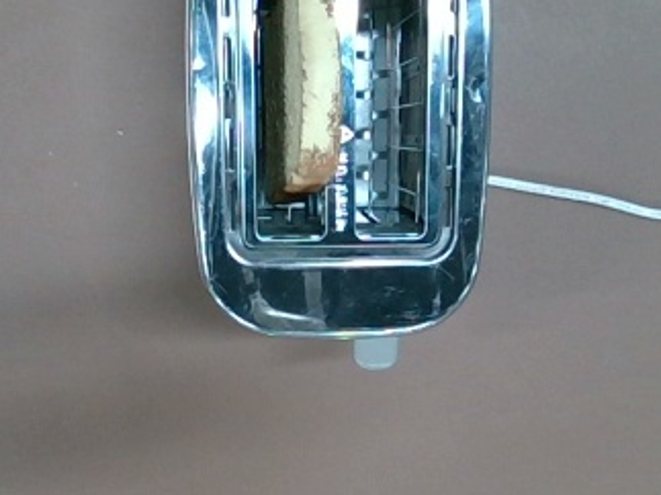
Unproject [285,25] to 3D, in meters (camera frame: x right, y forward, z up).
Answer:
(-0.022, 0.378, 0.105)

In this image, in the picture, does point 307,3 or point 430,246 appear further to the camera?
point 430,246

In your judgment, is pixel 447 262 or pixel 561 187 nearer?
pixel 447 262

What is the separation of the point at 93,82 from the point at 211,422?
27.1 cm

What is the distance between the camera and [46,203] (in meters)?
0.58

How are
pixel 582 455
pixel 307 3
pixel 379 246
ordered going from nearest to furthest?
1. pixel 307 3
2. pixel 379 246
3. pixel 582 455

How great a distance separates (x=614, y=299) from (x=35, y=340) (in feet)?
1.45

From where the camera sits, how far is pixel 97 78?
568 mm

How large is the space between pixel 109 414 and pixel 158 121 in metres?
0.23

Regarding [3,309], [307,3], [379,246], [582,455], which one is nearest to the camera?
[307,3]

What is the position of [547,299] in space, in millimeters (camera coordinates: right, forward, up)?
(162, 610, -40)

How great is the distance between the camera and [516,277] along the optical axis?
60.7 cm

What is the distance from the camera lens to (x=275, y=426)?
610 mm

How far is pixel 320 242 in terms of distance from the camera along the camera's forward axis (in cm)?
41.6

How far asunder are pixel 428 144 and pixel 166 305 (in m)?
0.26

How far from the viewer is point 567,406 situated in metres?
0.62

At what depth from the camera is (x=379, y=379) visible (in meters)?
0.61

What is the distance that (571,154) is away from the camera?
23.49 inches

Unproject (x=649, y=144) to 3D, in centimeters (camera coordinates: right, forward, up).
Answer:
(23.2, 59.9, 7.5)

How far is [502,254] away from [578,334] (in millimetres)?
86

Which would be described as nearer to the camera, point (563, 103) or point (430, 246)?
point (430, 246)

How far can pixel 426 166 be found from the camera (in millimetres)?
422

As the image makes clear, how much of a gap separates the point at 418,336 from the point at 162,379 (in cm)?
19.8
